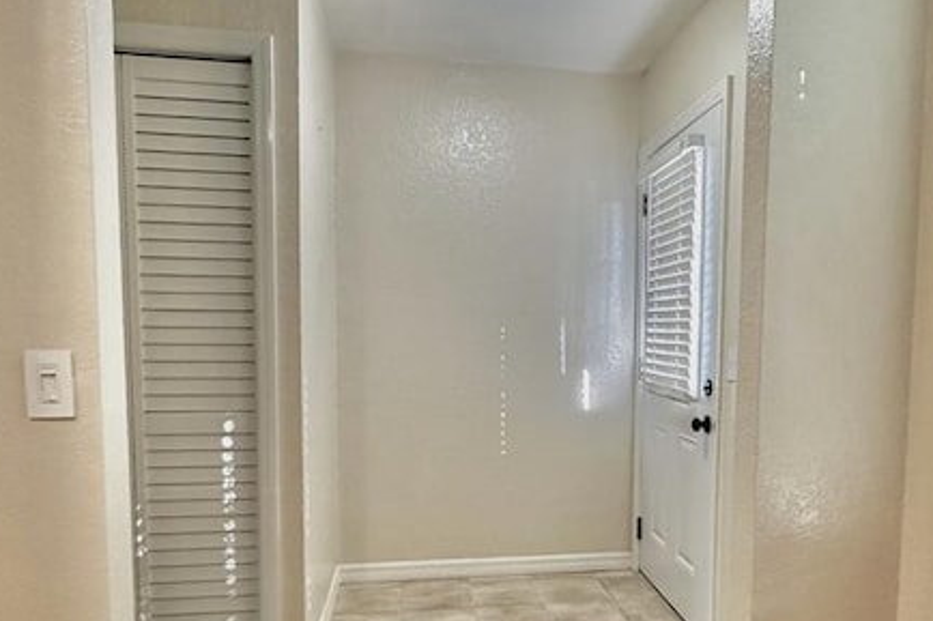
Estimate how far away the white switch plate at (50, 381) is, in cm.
140.9
